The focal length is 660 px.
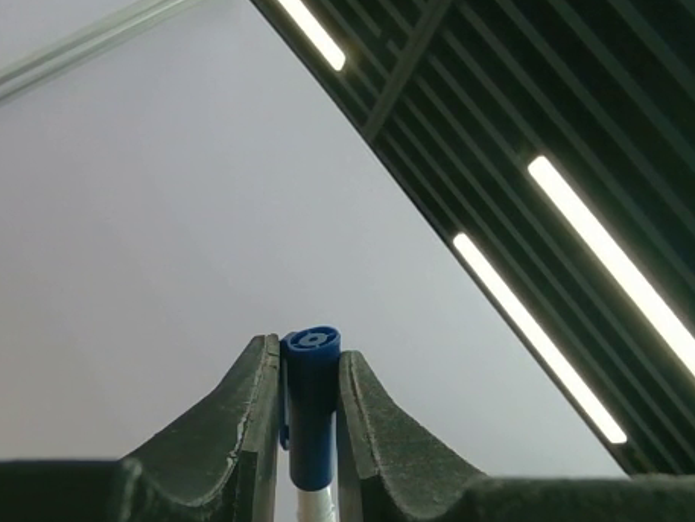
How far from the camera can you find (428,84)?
2.775 m

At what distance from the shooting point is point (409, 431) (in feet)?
0.308

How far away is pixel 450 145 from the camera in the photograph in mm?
2860

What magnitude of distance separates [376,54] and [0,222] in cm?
233.9

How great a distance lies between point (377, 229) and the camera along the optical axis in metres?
0.960

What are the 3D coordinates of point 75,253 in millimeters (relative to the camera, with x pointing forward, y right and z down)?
(851, -362, -10)

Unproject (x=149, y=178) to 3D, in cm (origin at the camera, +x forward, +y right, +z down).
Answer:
(90.5, -27.6, -11.4)

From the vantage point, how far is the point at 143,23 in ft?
3.151

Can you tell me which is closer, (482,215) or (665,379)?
(665,379)

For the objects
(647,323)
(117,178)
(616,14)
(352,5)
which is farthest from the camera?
(352,5)

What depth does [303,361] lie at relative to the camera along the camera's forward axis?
138 millimetres

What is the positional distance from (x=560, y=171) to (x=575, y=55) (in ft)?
1.427

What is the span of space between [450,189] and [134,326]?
2.326 metres

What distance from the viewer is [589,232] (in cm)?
252.8

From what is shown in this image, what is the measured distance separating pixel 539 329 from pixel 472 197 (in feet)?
2.249

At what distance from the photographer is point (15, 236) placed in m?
0.838

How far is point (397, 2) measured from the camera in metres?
2.687

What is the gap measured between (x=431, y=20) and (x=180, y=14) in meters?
1.743

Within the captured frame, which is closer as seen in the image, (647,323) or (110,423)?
(110,423)

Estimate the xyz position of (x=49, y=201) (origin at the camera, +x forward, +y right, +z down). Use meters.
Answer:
(0.862, -0.401, -0.080)

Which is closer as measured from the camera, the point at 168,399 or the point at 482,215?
the point at 168,399

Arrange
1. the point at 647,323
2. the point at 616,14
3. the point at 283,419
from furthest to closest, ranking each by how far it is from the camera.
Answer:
the point at 647,323 > the point at 616,14 > the point at 283,419

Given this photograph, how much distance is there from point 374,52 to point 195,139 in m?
2.165
